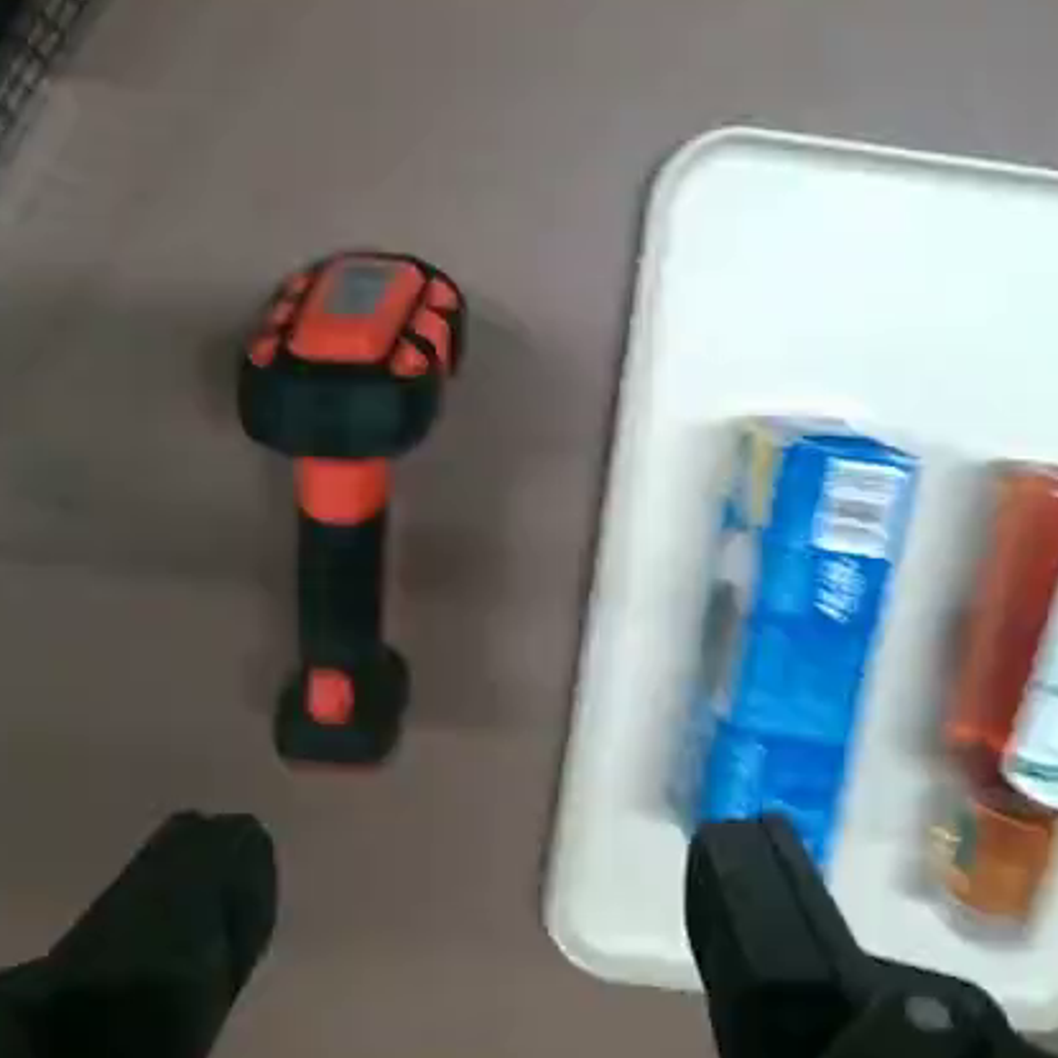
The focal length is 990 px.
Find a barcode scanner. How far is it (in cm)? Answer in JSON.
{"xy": [353, 353], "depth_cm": 32.7}
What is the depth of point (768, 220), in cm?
38.8
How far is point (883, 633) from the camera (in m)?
0.43
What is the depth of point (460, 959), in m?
0.47
